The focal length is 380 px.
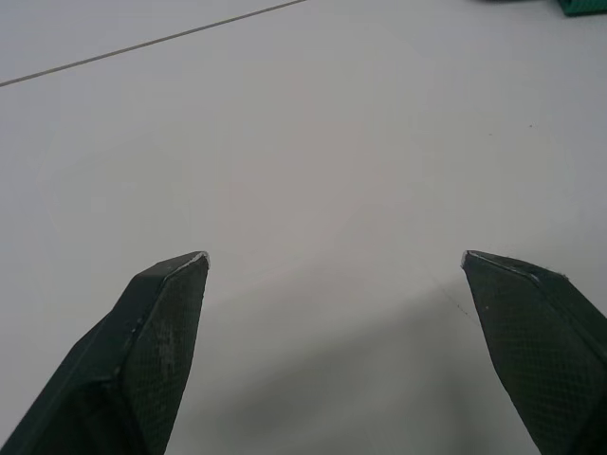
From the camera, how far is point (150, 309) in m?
0.065

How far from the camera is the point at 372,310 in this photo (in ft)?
0.433

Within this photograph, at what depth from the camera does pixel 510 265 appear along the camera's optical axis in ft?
0.263

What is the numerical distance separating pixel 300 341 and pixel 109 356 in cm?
7.8

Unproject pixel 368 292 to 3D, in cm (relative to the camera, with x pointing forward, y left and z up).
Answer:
(13.6, -2.4, -2.4)

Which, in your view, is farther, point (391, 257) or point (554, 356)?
point (391, 257)

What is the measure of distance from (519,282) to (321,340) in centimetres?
7.0

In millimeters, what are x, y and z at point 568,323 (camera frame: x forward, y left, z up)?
(62, -45, -16)

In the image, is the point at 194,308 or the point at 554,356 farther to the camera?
the point at 194,308

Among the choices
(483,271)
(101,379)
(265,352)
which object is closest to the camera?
(101,379)

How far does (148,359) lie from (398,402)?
7.8cm

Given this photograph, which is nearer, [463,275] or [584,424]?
[584,424]

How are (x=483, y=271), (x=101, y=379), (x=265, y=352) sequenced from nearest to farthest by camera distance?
1. (x=101, y=379)
2. (x=483, y=271)
3. (x=265, y=352)

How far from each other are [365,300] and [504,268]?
60mm

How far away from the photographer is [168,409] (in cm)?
7.0

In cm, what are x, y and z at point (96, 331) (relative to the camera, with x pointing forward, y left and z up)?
(6.2, 3.4, -1.8)

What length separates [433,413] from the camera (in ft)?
0.339

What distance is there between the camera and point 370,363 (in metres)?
0.121

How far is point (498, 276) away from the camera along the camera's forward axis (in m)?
0.083

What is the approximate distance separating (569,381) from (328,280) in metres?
0.086

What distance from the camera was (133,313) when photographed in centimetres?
6.4

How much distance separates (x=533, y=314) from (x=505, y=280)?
0.011 meters

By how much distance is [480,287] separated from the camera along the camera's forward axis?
0.092m
